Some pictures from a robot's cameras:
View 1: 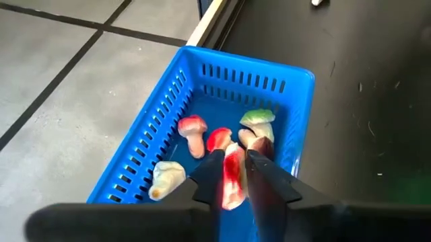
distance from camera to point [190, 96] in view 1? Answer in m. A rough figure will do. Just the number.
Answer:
0.21
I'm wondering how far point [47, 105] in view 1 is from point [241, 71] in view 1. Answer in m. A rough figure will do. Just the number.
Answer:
1.51
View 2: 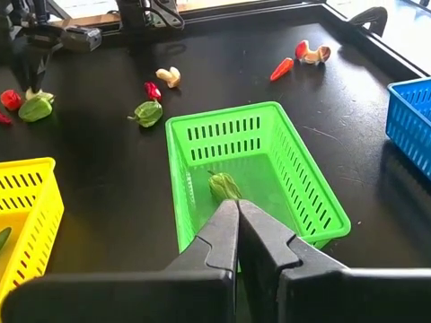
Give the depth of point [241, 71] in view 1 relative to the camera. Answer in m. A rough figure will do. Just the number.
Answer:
0.18
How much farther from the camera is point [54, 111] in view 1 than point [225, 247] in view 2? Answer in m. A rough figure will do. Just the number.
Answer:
1.18
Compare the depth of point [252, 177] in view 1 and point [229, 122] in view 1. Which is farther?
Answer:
point [229, 122] in view 1
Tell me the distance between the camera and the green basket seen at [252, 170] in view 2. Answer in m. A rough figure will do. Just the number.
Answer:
0.30
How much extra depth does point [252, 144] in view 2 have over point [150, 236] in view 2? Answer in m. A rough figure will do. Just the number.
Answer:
0.05
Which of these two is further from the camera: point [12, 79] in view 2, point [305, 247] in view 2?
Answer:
point [12, 79] in view 2
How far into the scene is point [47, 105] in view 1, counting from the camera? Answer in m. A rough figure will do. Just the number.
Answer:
1.28
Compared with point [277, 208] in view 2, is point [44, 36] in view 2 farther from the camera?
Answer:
yes
